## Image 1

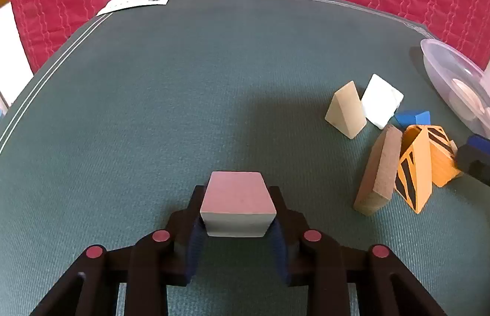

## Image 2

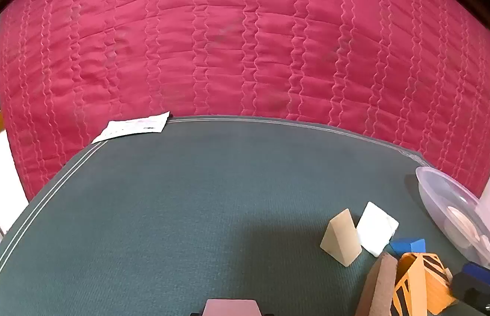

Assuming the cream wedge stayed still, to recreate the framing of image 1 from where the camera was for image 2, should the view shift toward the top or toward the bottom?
toward the bottom
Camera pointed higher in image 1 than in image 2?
no
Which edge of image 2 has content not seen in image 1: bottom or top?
top
